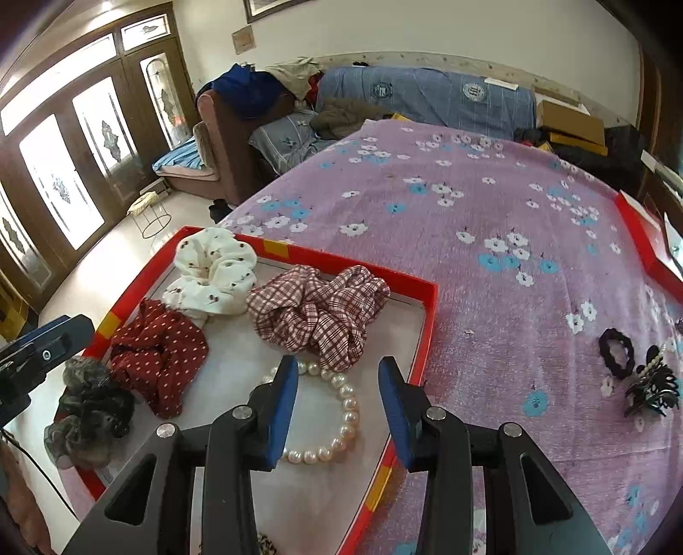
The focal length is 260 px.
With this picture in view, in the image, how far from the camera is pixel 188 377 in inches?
6.24

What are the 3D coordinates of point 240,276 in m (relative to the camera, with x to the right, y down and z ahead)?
(-0.076, -0.015, 0.197)

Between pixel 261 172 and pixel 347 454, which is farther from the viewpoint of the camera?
pixel 261 172

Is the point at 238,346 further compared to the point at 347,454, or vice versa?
the point at 238,346

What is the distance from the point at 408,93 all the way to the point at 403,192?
55.40 inches

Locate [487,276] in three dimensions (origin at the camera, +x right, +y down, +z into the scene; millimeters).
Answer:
(138, -17, 212)

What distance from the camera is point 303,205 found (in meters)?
0.31

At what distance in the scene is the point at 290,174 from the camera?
36.5cm

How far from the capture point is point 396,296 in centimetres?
19.9

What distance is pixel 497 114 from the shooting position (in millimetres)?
954

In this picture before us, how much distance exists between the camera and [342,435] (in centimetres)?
13.9

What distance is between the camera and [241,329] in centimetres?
19.3

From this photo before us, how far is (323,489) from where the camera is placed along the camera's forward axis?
122 mm

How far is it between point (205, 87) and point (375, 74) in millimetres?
1076

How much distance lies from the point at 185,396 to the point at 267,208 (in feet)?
0.77

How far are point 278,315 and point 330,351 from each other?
43 millimetres

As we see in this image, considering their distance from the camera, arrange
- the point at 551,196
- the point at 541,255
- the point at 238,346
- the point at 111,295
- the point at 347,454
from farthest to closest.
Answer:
the point at 111,295 → the point at 551,196 → the point at 541,255 → the point at 238,346 → the point at 347,454

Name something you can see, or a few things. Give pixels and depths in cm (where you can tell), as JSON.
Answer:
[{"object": "grey-black scrunchie", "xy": [88, 416]}, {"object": "red-rimmed tray", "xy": [429, 316], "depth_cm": 16.9}, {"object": "white scrunchie", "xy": [211, 273], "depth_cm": 19.3}, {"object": "black hair tie", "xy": [617, 348]}, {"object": "pearl bracelet", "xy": [347, 419]}, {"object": "red dotted scrunchie", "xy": [160, 350], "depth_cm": 15.6}]
